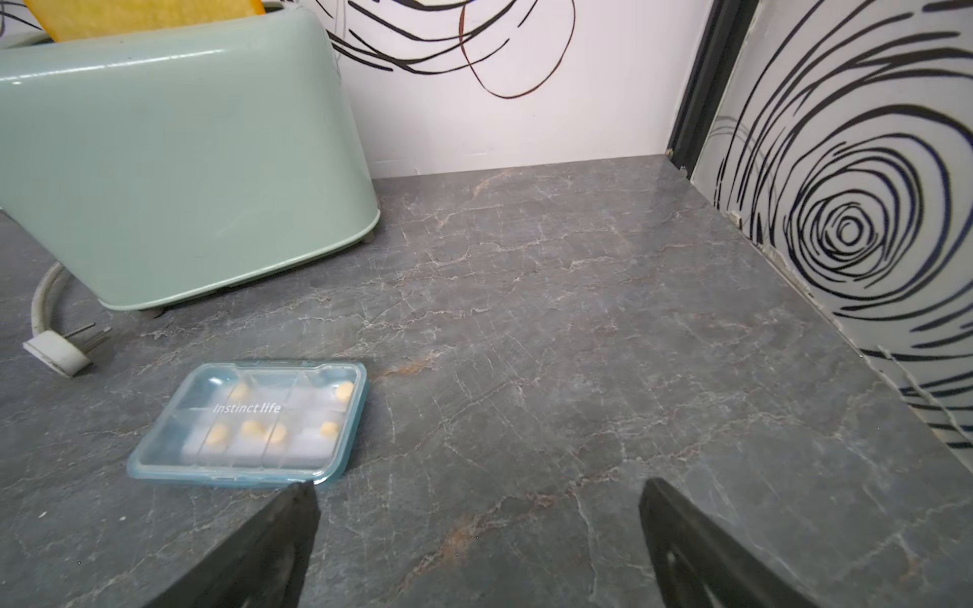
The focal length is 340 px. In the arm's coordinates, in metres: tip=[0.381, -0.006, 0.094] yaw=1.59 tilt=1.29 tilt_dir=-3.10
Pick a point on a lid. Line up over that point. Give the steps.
Lid: at (258, 423)
Spot straight below the gripper: (490, 572)
Gap right in the image ~ -0.128 m
Gap up in the image ~ 0.059 m
Image right, in the arm's axes = (cos(yaw), sin(yaw)) = (cos(1.59), sin(1.59)) = (-0.019, 1.000)
Image up, in the arm's axes = (-sin(yaw), cos(yaw)) = (-1.000, -0.019)
Move = gap right * image right + gap up * image up = -0.128 * (-0.019, 1.000) + 0.059 * (-1.000, -0.019) = (-0.057, -0.129) m
Target = tip + move = (0.381, -0.006) + (-0.057, -0.129) = (0.324, -0.135) m
Distance to move = sqrt((-0.057)**2 + (-0.129)**2) = 0.141 m
Lined up before moving (within 0.02 m)? 0.141 >= 0.02, so no
